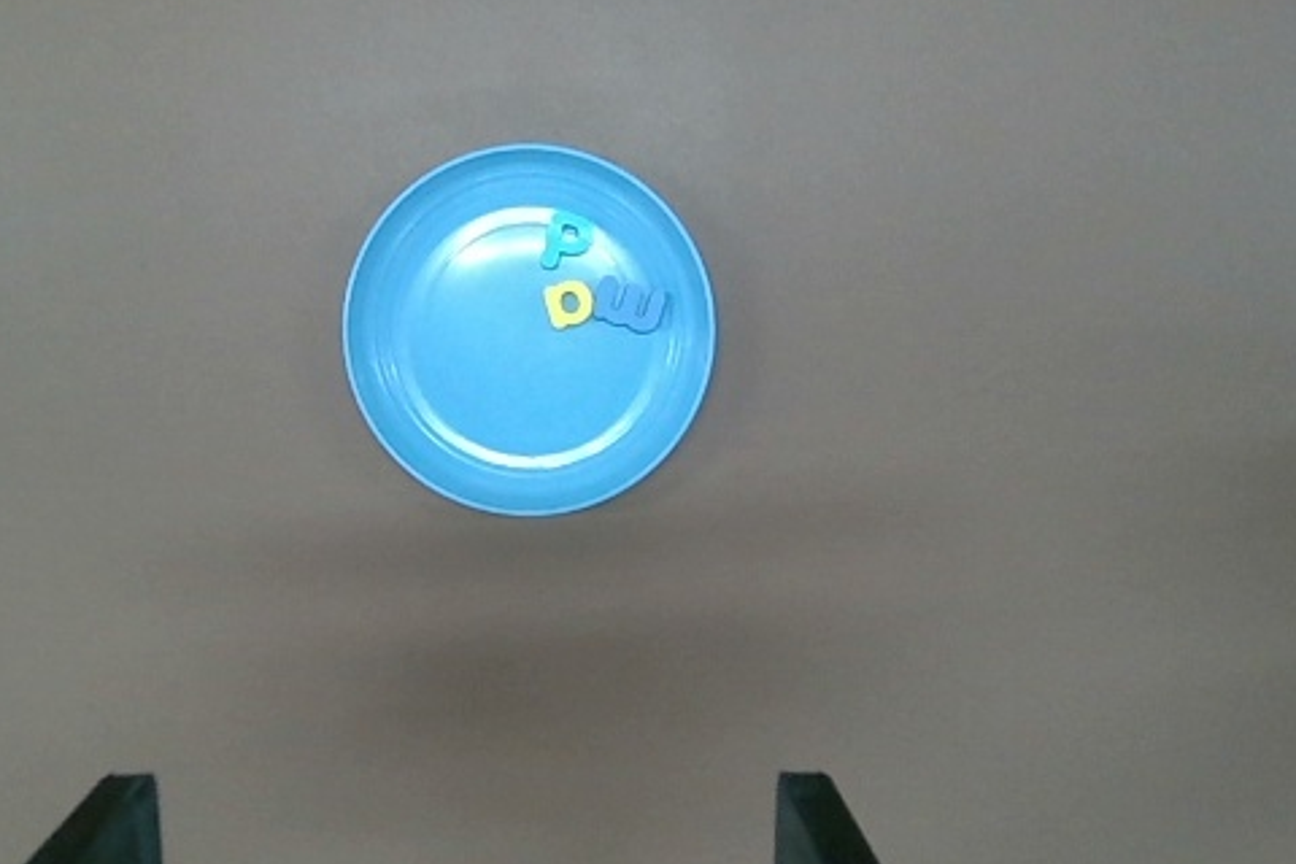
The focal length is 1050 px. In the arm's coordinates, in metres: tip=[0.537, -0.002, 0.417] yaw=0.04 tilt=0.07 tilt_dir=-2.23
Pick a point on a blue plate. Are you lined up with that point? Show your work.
Blue plate: at (449, 419)
Where the gripper would land: (553, 406)
Error right in the picture ~ -0.058 m
Error up in the picture ~ -0.006 m
Picture right, in the arm's axes = (cos(yaw), sin(yaw)) = (cos(0.04), sin(0.04)) = (0.999, 0.040)
Picture up, in the arm's axes = (-sin(yaw), cos(yaw)) = (-0.040, 0.999)
Move = error right * picture right + error up * picture up = -0.058 * (0.999, 0.040) + (-0.006) * (-0.040, 0.999) = (-0.058, -0.008) m
Target = tip + move = (0.537, -0.002) + (-0.058, -0.008) = (0.479, -0.010) m
Distance to move = sqrt((-0.058)**2 + (-0.008)**2) = 0.059 m
Lined up (within 0.02 m)? 0.059 >= 0.02, so no
